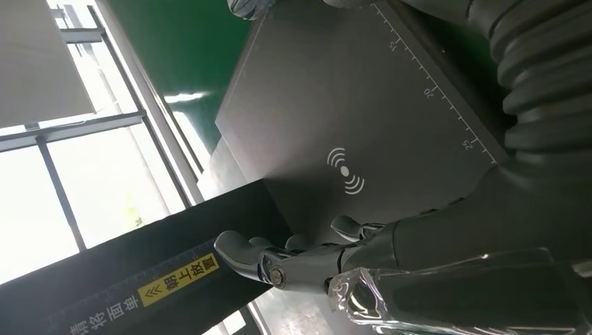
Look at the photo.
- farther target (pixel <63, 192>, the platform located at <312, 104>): Pixel <63, 192>.
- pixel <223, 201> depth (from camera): 16.0 inches.
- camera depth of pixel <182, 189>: 112.2 inches.
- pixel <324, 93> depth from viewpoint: 12.2 inches.
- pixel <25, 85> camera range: 87.3 inches.
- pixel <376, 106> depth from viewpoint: 10.4 inches.
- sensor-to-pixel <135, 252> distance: 13.0 inches.
